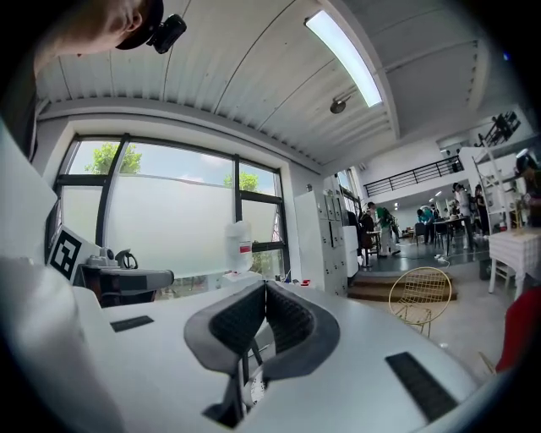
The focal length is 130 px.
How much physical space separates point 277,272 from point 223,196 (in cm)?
161.7

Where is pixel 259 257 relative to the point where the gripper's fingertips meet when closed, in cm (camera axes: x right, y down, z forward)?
(-13.3, 61.2, 195.4)

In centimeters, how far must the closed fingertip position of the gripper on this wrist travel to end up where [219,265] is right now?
173.5

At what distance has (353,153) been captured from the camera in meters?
2.297

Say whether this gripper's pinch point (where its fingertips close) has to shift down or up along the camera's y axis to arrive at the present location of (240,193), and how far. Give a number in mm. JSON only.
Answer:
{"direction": "up", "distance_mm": 420}

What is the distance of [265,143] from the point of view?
1.919 meters

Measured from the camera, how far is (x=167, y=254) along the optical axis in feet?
4.116

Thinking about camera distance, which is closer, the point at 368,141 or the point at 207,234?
the point at 207,234

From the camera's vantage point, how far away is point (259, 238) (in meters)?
2.099

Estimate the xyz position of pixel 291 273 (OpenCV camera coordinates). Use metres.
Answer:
(0.401, 0.988, 2.123)

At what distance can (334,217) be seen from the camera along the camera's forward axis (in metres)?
2.099

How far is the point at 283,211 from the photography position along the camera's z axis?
2356 millimetres

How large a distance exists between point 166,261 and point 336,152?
3571 mm

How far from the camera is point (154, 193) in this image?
1246 mm

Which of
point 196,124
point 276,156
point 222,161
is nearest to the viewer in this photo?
point 196,124

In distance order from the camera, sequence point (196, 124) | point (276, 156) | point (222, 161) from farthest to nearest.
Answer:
point (276, 156), point (222, 161), point (196, 124)

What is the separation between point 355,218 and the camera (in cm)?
277.2

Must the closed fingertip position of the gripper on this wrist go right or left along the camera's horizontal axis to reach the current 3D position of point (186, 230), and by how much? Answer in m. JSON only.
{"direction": "left", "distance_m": 1.011}

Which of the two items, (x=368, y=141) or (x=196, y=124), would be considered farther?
(x=368, y=141)

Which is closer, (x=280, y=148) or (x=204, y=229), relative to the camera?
(x=204, y=229)

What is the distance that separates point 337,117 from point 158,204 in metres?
2.825

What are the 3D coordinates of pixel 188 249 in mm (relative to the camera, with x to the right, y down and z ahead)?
(-990, 391, 1406)

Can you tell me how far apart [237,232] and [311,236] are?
119.4 centimetres

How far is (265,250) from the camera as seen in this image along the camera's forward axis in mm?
2010

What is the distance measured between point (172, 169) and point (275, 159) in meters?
1.667

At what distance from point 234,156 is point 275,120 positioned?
0.869 meters

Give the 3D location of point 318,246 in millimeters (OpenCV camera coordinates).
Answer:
(719, 421, 1753)
